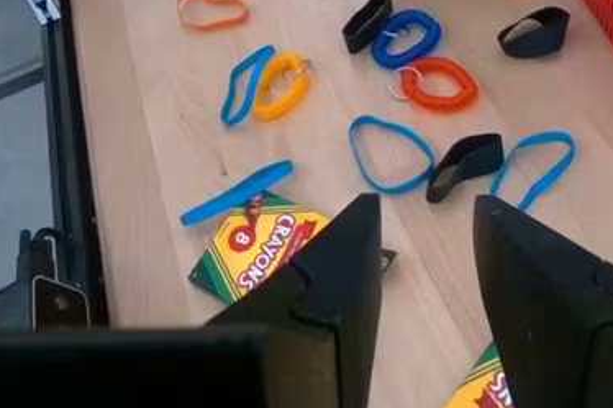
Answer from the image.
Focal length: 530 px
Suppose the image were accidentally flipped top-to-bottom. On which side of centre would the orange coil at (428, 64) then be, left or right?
right
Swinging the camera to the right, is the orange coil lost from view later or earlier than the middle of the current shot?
later
